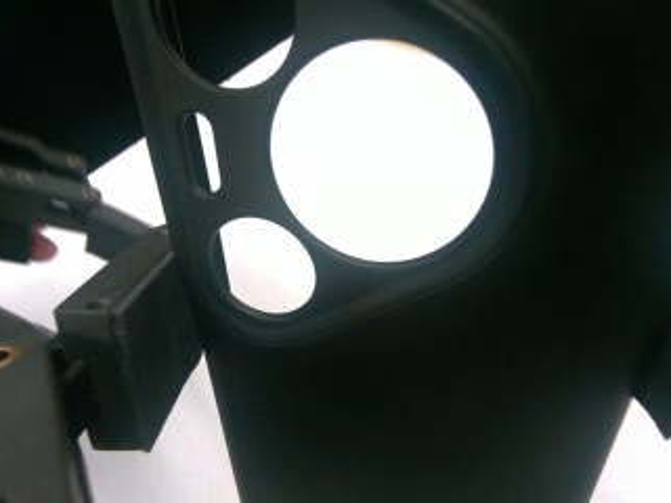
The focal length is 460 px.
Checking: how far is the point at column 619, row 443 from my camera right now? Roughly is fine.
8 inches
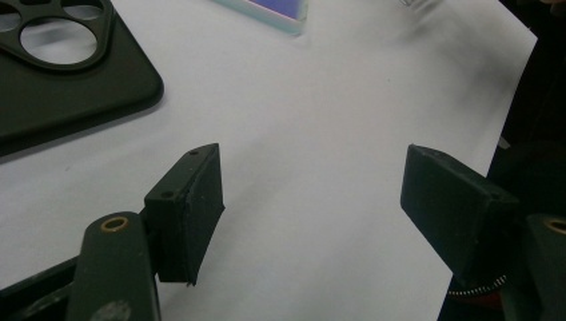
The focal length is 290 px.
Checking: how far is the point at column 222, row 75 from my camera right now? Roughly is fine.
7 inches
